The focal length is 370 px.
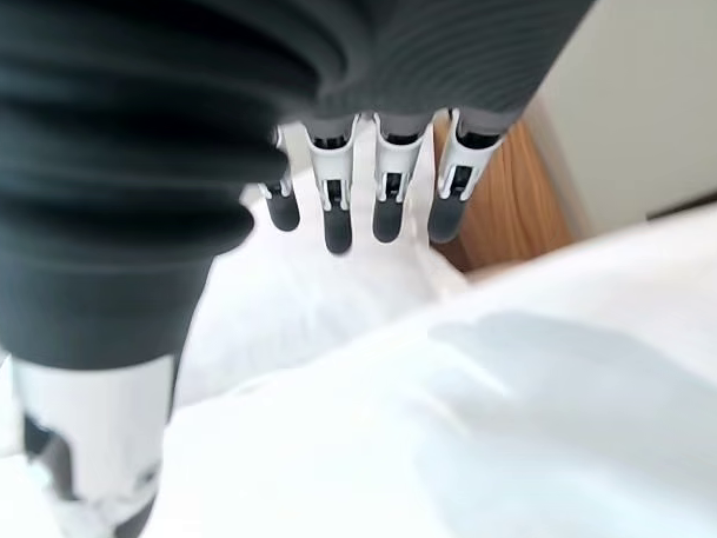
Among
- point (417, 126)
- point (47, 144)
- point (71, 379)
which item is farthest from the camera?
point (417, 126)

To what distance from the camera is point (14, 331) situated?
2.65 inches

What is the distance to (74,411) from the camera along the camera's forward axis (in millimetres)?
73

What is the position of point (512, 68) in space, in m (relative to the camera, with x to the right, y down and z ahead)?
(0.029, -0.037, 0.074)

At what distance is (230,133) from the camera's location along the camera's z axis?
0.064 metres

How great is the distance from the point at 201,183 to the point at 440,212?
124mm

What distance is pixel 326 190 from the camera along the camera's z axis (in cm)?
16.6

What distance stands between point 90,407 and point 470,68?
102mm

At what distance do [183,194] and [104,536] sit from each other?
0.085m

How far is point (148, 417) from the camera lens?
0.082 meters

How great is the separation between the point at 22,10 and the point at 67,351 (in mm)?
57

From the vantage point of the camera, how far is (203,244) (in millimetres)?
70

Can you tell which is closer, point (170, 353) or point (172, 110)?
point (172, 110)

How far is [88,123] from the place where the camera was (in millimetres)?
47

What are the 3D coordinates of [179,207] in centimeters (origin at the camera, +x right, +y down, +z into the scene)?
(-3.3, -1.1, 6.7)

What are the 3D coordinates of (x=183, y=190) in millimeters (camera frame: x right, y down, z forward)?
(-31, -14, 66)

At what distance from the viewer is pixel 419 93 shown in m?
0.077

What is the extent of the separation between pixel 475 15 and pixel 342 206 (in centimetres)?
11.6

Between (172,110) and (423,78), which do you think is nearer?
(172,110)

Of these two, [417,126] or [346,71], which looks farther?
[417,126]

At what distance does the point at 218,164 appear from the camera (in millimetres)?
63

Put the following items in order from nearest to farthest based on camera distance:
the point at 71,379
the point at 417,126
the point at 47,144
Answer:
the point at 47,144 → the point at 71,379 → the point at 417,126

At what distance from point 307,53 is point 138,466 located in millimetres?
96
